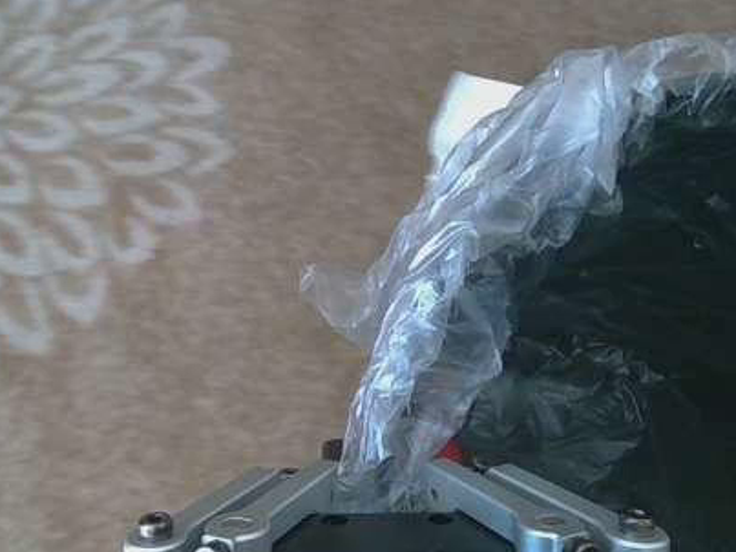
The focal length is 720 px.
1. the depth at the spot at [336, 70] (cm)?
It's about 58.1 centimetres away.
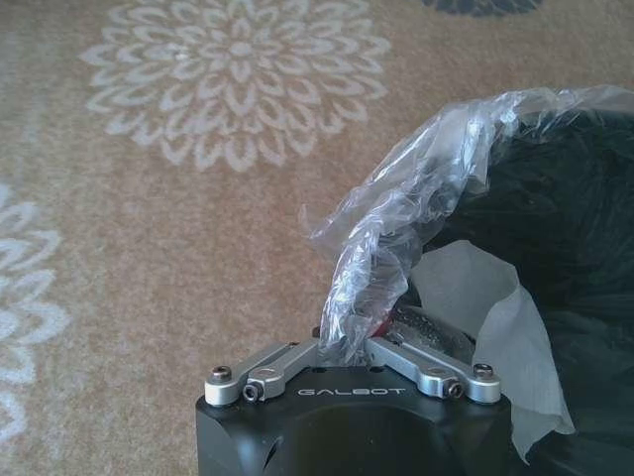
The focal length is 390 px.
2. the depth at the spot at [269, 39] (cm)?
It's about 59.6 centimetres away.
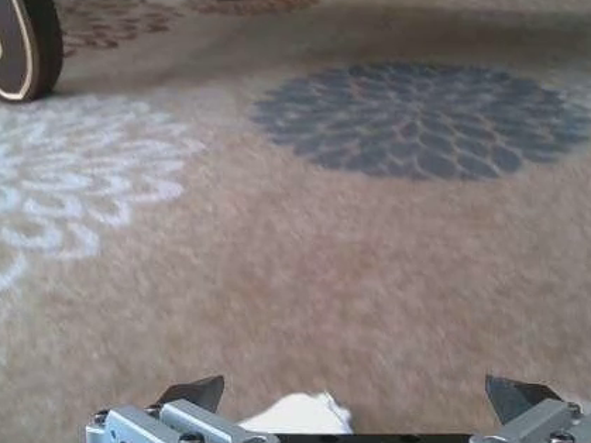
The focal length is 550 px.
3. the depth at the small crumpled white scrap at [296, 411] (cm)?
It's about 24.8 centimetres away.
